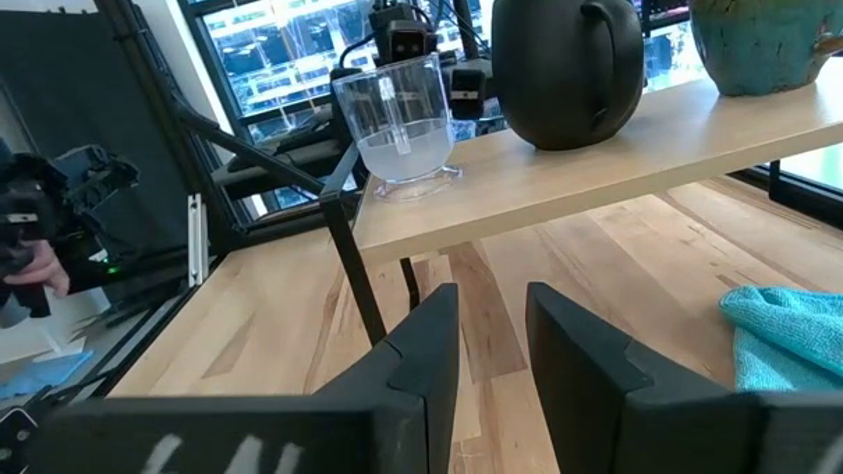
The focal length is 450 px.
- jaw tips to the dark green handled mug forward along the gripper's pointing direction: 22.7 centimeters
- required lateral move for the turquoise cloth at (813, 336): Right
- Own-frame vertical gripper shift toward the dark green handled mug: Up
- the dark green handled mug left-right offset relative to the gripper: Right by 19.5 centimeters
